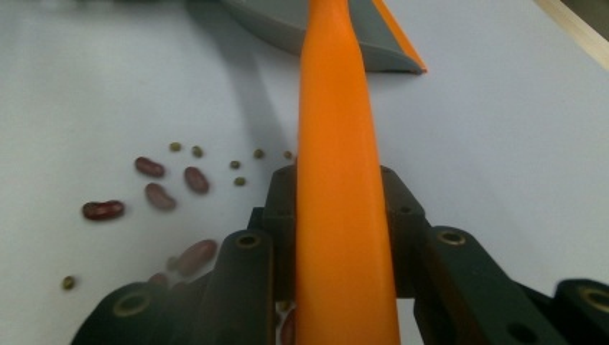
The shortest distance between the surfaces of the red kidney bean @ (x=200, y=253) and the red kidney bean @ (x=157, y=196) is 2.0 cm.
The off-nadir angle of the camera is 34 deg.
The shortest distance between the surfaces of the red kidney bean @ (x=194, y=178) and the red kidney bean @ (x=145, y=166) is 0.9 cm.
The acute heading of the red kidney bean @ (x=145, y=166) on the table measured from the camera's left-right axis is 24 deg.
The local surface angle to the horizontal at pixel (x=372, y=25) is 7 deg.
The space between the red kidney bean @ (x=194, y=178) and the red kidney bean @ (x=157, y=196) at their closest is 1.0 cm.
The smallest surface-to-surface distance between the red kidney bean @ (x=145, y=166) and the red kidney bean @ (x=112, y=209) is 1.6 cm.
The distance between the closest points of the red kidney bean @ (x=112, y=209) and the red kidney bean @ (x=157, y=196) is 1.0 cm.
